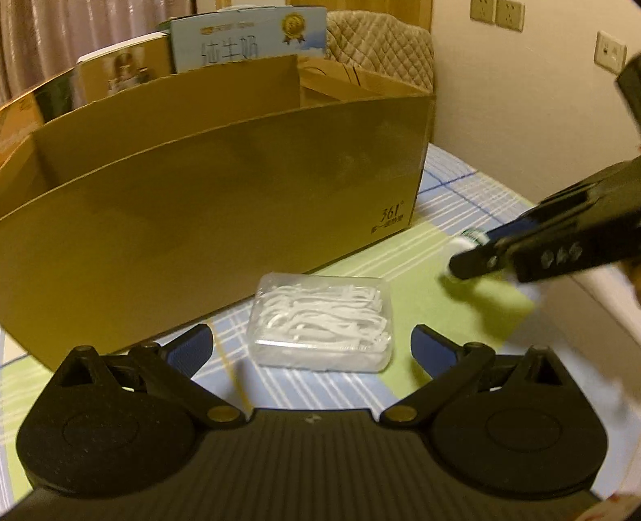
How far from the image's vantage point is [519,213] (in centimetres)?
30.4

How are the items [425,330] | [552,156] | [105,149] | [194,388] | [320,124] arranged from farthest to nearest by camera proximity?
1. [552,156]
2. [105,149]
3. [320,124]
4. [425,330]
5. [194,388]

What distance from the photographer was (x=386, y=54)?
619mm

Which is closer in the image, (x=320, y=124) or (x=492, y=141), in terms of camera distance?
(x=320, y=124)

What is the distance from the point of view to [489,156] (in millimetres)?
775

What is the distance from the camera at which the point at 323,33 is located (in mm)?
423

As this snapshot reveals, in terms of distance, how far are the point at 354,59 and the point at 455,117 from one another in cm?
40.9

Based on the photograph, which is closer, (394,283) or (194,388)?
(194,388)

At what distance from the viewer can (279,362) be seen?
175 mm

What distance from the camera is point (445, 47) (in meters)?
0.696

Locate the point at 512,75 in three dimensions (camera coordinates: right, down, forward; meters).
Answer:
(0.526, -0.494, 0.582)

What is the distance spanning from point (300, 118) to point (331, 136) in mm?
24

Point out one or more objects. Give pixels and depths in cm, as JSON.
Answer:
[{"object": "quilted beige cushion", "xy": [381, 48], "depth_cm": 60.3}, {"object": "big open cardboard box", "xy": [222, 198], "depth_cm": 14.9}, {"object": "tube", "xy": [468, 241], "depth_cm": 19.2}, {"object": "tall blue-and-white carton", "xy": [247, 37], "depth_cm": 35.3}]

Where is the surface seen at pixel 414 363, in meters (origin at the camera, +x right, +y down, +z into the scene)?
(0.061, 0.067, 0.181)

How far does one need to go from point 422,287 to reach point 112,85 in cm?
43.9

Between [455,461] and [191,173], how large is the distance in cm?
14.5

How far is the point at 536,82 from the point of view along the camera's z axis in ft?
1.756

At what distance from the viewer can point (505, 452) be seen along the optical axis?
0.043 meters
